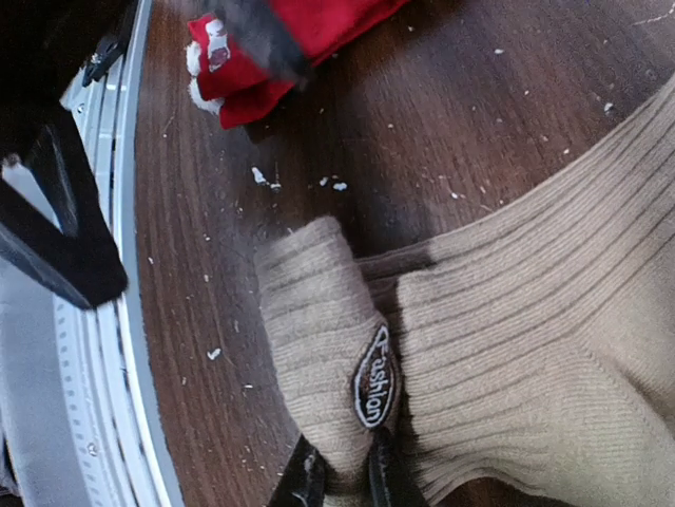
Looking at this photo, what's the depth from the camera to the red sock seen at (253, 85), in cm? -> 12.6 centimetres
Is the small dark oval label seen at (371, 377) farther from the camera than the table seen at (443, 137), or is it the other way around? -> the table
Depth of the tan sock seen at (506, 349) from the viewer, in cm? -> 8.3 centimetres
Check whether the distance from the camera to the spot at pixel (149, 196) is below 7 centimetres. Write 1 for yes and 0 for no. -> 0
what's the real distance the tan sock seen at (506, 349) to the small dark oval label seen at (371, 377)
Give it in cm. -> 3.6 centimetres
